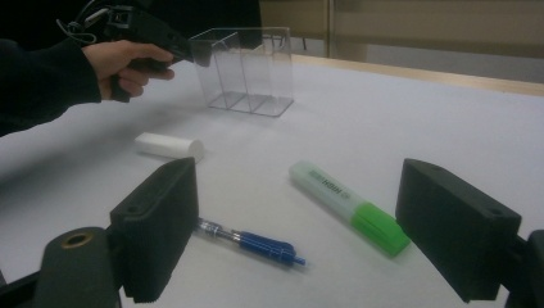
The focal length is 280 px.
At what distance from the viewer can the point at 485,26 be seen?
4.284 feet

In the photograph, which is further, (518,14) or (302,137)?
(518,14)

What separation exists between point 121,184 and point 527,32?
1.695m

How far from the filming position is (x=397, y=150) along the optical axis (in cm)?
29.2

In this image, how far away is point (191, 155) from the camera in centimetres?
30.8

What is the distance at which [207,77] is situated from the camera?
0.394m

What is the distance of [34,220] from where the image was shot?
27.0cm

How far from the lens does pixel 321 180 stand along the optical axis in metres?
0.248

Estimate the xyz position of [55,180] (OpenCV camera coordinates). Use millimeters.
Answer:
(-250, 30, 321)

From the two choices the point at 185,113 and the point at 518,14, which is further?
the point at 518,14

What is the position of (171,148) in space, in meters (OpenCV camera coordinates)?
(-0.113, -0.007, 0.313)

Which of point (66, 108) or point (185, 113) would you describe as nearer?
point (66, 108)

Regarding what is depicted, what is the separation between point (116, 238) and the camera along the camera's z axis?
65mm

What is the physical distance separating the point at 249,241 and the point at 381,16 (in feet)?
5.573

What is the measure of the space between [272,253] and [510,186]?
209 millimetres

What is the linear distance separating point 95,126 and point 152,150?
15.8 centimetres

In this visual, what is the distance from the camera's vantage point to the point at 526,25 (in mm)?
1219

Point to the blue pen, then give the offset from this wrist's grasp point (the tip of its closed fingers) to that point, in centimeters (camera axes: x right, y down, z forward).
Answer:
(253, 245), offset (-2.2, 6.2, 9.5)
